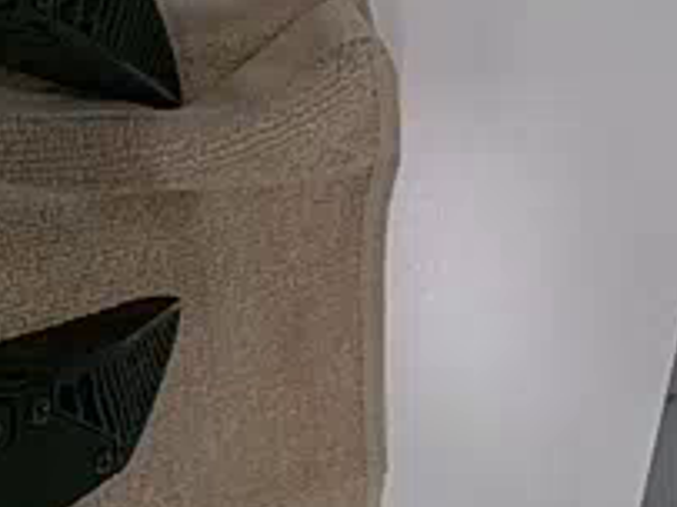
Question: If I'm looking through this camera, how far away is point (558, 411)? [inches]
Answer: Roughly 14.7 inches from the viewpoint.

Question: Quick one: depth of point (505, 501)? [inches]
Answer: About 15.3 inches.

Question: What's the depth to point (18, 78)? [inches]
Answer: Depth: 7.7 inches.

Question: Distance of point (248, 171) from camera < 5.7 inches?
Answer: Nope

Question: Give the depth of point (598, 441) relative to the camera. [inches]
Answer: Its depth is about 16.0 inches.

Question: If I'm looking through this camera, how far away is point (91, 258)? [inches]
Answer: About 8.4 inches from the camera.

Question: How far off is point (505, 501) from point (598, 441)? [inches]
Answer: About 2.6 inches.

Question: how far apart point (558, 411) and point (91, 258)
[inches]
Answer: I get 10.1 inches.

